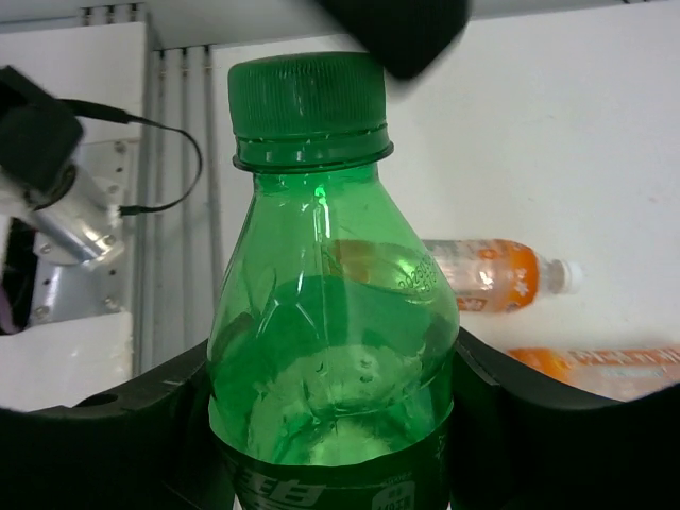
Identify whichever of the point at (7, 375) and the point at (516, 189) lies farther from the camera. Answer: The point at (516, 189)
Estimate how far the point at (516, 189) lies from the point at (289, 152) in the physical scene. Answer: 16.4 inches
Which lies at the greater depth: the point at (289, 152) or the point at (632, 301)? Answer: The point at (632, 301)
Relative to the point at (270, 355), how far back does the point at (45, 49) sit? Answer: 17.5 inches
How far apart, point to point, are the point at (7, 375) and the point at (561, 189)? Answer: 21.9 inches
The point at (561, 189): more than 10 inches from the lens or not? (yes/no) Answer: Yes
